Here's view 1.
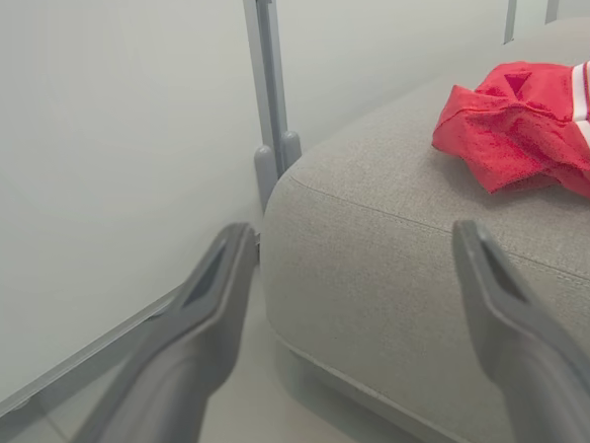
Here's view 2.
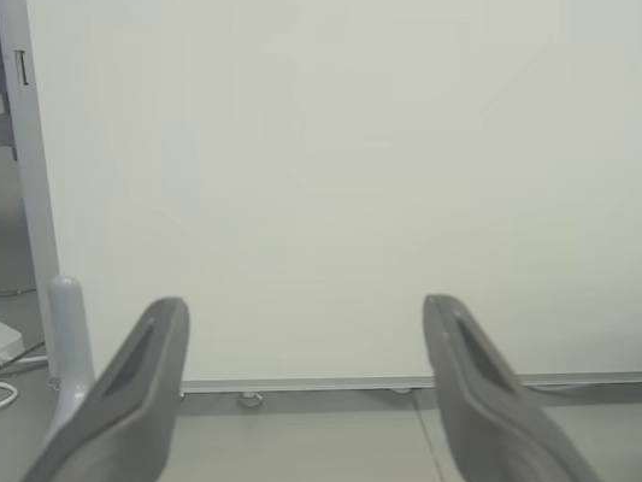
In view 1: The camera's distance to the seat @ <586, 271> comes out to 14 inches.
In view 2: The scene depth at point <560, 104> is 28 inches.
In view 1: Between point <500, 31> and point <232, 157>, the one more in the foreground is point <232, 157>.
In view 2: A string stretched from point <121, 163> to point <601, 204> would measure 24 inches.
